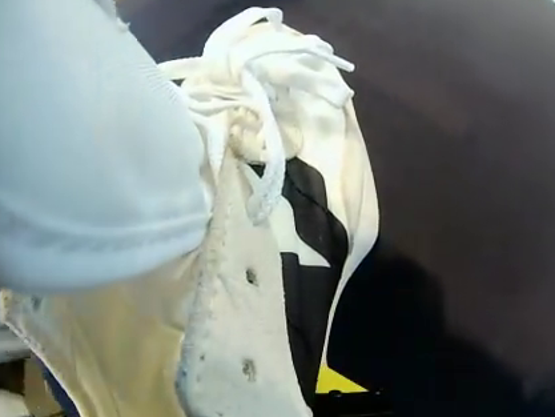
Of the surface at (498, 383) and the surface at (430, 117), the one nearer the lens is the surface at (498, 383).
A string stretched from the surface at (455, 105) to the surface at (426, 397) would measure 0.23 m.
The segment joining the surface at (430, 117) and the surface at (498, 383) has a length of 0.21 m.
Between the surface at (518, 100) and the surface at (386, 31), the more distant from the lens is the surface at (386, 31).
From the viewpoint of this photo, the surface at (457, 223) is 0.17 m away.
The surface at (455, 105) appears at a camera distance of 0.19 m.
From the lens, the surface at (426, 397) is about 0.14 m away.
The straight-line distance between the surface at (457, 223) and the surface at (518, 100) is 0.15 m.
